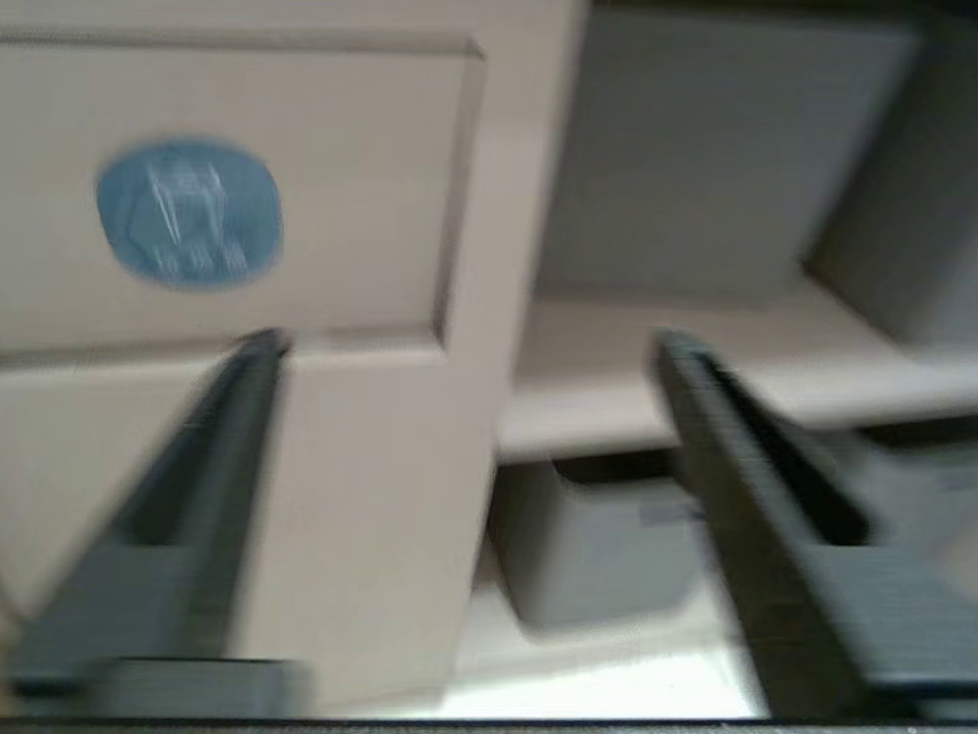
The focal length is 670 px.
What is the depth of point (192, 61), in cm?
32.0
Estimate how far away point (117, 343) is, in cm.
43.1
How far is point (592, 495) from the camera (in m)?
0.67
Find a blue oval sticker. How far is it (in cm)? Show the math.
Location: (189, 208)
Endpoints: (101, 224), (279, 202)
Size in pixels = √((279 − 101)² + (224 − 202)²) = 179 px
Real size ≈ 9.9 cm
Depth = focal length × real size ÷ size in pixels = 670 × 9.9 ÷ 179 = 37.1 cm
